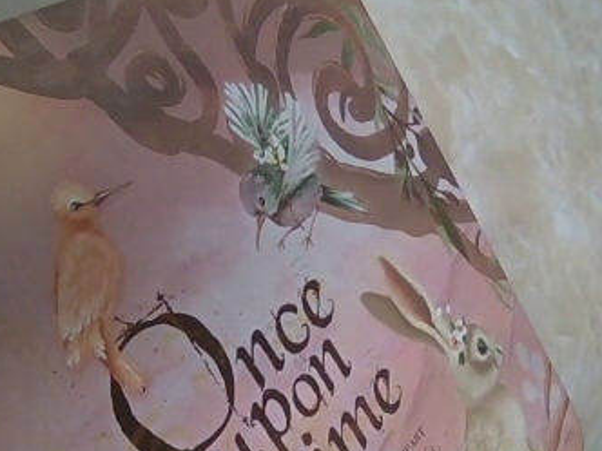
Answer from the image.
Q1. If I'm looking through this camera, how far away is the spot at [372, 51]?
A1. 188mm

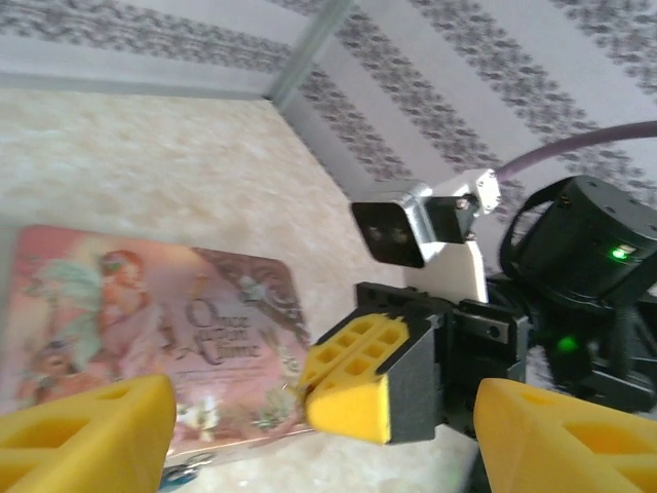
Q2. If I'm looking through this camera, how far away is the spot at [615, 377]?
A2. 246mm

